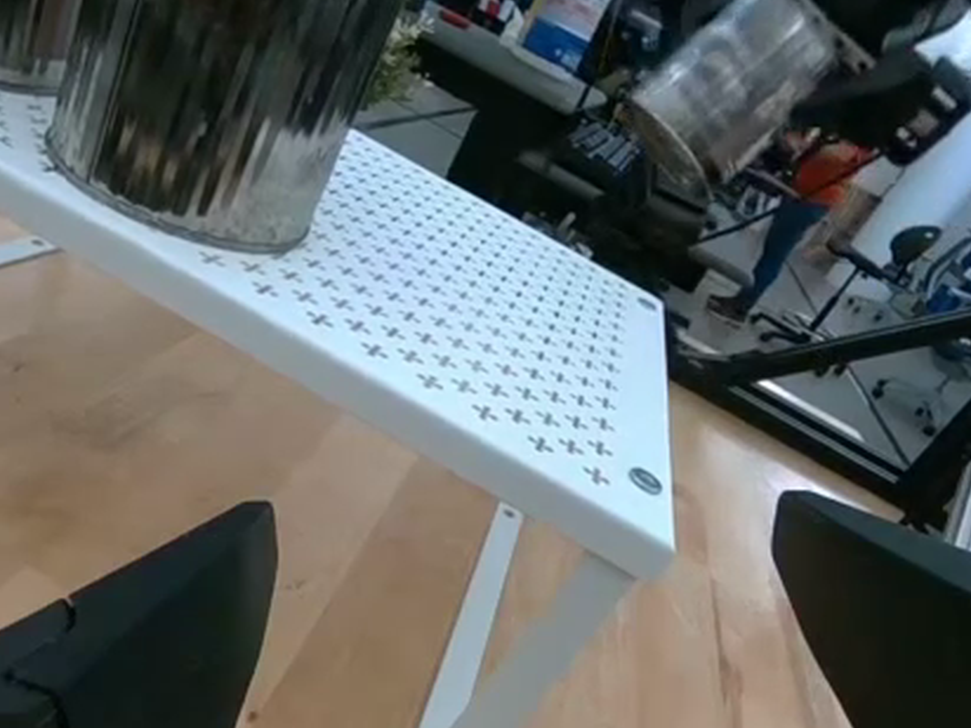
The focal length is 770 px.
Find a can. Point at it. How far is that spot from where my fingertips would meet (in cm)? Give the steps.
Where the fingertips would meet: pixel (520, 522), depth ≈ 11.0 cm
Can: pixel (232, 43), depth ≈ 17.8 cm
Ahead = object depth − fingertip depth = 17.8 − 11.0 = 6.8 cm
Right of the fingertips ≈ -6.1 cm
Down from the fingertips ≈ -10.0 cm
Straight-line distance = √(ahead² + right² + down²) = √(6.8² + (-6.1)² + (-10.0)²) = 13.5 cm
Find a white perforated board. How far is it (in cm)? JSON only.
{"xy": [446, 323], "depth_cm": 23.1}
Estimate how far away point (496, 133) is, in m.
1.08
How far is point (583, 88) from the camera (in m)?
1.22
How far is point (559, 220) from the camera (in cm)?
106.1
